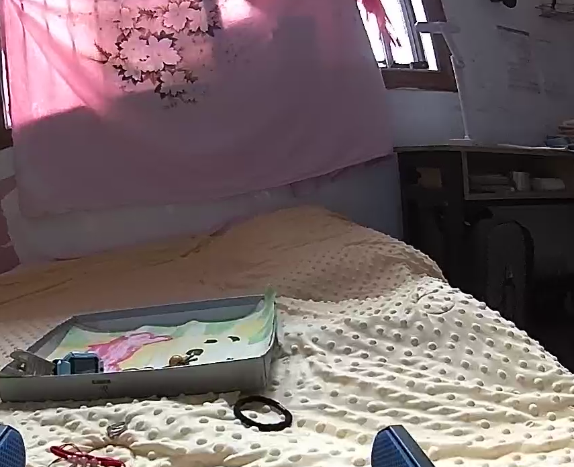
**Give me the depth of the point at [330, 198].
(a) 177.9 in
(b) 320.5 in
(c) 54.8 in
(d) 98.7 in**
(c)

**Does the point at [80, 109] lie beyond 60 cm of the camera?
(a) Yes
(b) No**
(a)

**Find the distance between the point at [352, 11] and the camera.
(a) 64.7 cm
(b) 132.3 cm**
(b)

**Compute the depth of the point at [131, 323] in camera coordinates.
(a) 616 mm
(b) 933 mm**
(a)

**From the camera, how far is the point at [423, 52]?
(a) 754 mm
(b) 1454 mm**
(b)

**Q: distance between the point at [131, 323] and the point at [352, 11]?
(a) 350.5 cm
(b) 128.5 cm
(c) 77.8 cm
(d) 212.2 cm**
(b)

